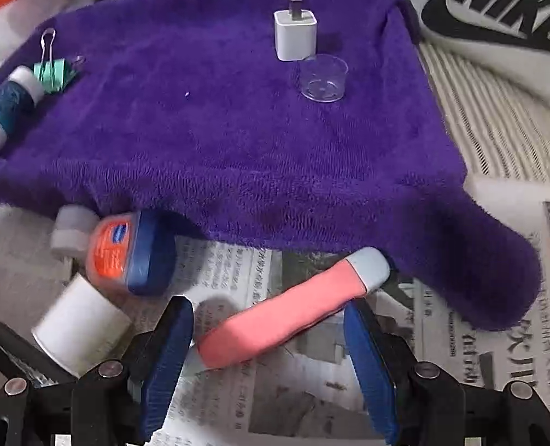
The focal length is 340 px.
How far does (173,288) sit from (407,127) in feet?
0.408

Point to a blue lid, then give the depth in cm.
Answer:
(155,254), 12.3 cm

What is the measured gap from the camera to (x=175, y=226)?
0.448ft

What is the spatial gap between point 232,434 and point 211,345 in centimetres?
3.5

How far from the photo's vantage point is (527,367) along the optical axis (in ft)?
0.339

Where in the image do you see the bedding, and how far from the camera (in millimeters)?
(535,152), 167 millimeters

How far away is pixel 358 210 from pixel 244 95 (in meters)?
0.115

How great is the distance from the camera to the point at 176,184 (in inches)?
4.65

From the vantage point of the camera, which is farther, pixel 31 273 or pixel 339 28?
pixel 339 28

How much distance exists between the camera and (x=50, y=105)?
20.5 cm

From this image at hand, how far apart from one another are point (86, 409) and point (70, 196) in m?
0.103

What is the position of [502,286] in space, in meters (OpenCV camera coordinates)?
(0.085, 0.024, 0.104)

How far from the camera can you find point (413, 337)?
0.118 metres

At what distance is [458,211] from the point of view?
0.336 ft

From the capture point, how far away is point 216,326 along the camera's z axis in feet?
0.412

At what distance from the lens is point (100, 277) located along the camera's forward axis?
0.120 meters

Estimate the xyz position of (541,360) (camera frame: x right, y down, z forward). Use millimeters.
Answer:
(117, 61, 103)

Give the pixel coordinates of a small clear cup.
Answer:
(322,77)

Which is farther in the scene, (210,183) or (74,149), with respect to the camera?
(74,149)

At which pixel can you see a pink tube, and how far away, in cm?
(284, 311), 11.8 cm

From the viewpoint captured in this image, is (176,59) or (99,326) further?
(176,59)
